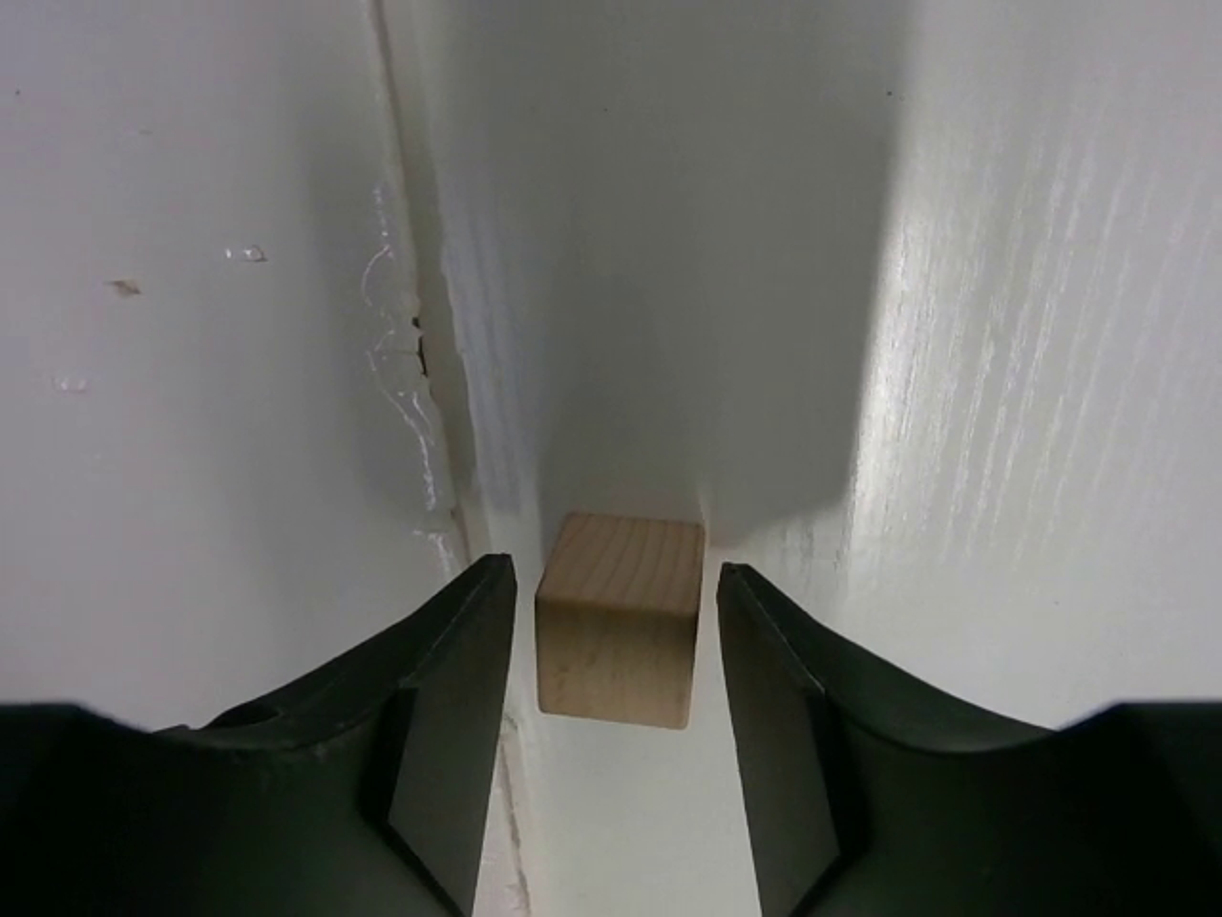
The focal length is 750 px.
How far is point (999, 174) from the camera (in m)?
0.118
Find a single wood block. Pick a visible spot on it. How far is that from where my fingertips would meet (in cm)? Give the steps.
Where the fingertips would meet: pixel (610, 577), depth ≈ 14.9 cm
Single wood block: pixel (621, 618), depth ≈ 13.2 cm
Forward = object depth − fingertip depth = 13.2 − 14.9 = -1.7 cm
Right of the fingertips ≈ 0.2 cm
Down from the fingertips ≈ 0.5 cm
Total distance = √(forward² + right² + down²) = √((-1.7)² + 0.2² + 0.5²) = 1.8 cm
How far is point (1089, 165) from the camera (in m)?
0.116
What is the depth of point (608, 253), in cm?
13.2
